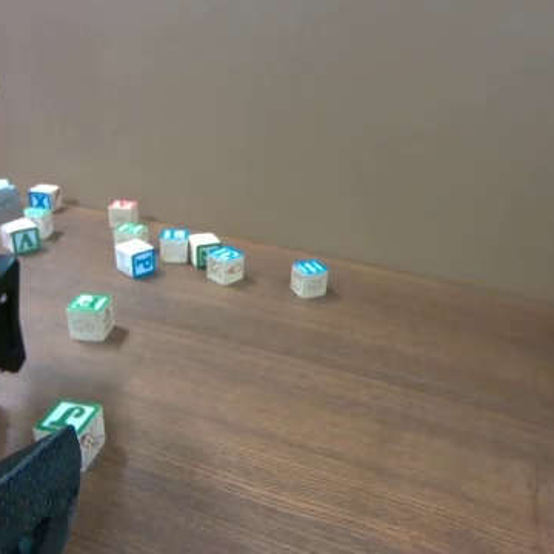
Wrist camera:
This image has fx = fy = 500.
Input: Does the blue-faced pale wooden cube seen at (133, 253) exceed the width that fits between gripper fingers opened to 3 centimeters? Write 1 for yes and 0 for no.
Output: 1
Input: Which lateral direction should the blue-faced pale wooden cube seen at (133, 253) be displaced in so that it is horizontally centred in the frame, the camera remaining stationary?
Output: Right
